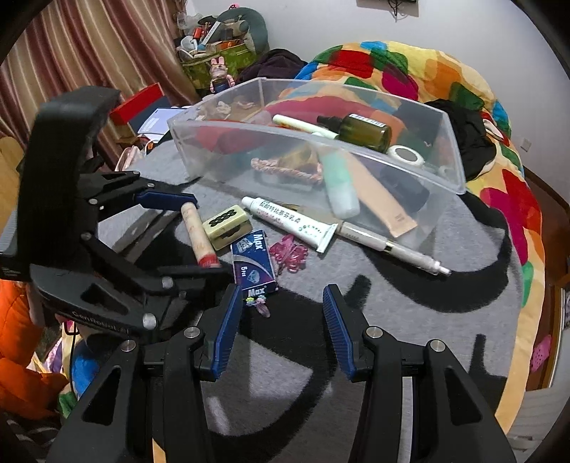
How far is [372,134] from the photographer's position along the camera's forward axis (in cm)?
20.1

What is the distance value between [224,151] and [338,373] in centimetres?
18.9

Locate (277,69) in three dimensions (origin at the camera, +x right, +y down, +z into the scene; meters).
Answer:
(-0.011, -0.696, 0.724)

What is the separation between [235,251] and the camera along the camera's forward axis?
0.528 feet

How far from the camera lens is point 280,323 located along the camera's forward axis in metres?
0.131

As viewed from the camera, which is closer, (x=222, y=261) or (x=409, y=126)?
(x=222, y=261)

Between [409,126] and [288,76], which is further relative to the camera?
[288,76]

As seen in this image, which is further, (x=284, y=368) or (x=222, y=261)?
(x=222, y=261)

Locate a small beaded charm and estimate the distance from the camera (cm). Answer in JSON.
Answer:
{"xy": [258, 304], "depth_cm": 13.5}

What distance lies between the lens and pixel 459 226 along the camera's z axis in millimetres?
153

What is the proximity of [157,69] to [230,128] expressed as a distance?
185.1cm

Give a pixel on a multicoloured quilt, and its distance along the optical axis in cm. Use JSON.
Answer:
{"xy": [392, 67], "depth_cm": 50.2}

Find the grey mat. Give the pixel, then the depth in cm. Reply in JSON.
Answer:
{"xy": [445, 320], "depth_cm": 11.5}

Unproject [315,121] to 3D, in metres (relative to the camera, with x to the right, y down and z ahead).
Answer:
(0.048, -0.154, 0.265)

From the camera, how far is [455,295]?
0.405ft

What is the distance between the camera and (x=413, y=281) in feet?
0.451

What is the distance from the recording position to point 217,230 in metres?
0.158

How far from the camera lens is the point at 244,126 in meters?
0.146

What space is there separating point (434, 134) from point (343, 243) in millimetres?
179

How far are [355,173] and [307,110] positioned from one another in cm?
18.5
